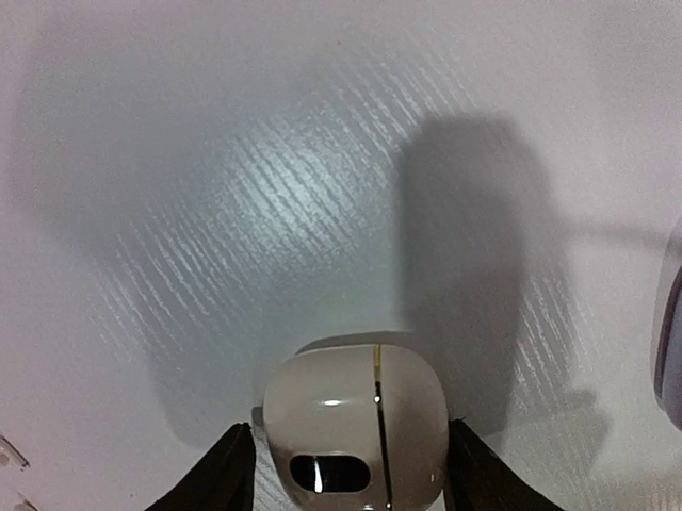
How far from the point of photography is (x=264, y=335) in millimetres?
95

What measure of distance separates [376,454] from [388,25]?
0.106 m

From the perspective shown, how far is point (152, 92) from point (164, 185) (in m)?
0.029

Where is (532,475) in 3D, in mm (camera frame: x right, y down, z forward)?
(63, 74, 95)

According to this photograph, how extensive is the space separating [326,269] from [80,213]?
0.270 ft

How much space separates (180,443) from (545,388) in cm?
11.8

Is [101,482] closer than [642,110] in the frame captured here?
No

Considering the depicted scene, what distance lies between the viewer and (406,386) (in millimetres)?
78

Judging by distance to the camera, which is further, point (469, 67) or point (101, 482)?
point (101, 482)

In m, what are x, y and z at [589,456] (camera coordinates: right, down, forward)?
(0.086, 0.070, 0.092)

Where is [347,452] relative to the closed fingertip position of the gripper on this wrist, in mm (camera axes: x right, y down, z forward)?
(0, -7, -17)

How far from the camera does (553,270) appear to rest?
3.36 inches

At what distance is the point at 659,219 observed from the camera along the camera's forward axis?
8.0cm

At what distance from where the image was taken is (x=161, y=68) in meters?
0.087

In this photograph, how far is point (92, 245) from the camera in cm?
9.7

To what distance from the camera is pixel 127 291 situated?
97 millimetres

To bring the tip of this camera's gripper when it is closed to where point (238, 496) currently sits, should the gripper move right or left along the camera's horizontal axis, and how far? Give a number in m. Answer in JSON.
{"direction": "left", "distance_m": 0.028}

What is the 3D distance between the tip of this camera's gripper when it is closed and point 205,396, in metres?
0.045

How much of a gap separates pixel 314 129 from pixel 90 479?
0.569 feet

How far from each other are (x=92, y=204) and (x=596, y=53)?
15.8cm

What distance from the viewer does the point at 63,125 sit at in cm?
9.2

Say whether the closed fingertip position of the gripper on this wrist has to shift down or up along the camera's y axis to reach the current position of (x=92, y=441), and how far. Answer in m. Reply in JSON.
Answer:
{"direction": "down", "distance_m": 0.023}

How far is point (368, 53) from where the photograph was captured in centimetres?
8.2

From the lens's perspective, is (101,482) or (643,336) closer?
(643,336)

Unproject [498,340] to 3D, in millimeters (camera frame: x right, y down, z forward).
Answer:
(41, 23, 89)
